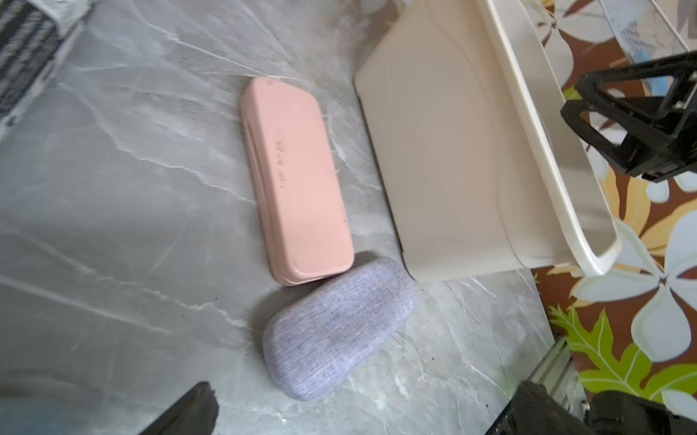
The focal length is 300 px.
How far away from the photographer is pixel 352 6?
0.46 m

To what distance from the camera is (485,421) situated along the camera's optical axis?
35.3 cm

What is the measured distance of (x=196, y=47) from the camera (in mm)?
263

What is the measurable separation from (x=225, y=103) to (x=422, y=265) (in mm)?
242

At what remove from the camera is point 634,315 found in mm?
523

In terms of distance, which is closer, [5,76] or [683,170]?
[5,76]

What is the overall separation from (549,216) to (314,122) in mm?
210

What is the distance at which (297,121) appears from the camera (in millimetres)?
267

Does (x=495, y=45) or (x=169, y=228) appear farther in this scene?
(x=495, y=45)

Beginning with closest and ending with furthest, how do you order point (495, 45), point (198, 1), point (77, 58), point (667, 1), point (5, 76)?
point (5, 76) → point (77, 58) → point (495, 45) → point (198, 1) → point (667, 1)

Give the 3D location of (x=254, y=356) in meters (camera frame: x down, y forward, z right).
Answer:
(0.091, 0.210, -0.065)

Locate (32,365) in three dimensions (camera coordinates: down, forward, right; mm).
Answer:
(66, 147, -148)

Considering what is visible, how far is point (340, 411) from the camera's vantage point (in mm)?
238

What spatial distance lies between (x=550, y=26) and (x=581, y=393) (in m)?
0.70

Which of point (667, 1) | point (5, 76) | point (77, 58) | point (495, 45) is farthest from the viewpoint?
point (667, 1)

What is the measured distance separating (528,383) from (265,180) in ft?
0.66

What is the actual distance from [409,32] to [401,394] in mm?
338

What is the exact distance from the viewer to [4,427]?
116mm

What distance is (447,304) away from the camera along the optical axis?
1.241ft

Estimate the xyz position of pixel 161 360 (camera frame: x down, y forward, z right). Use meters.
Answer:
(0.078, 0.178, -0.108)

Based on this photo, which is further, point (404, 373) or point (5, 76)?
point (404, 373)

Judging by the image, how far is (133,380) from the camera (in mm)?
167

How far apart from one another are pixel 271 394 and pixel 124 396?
0.08 meters
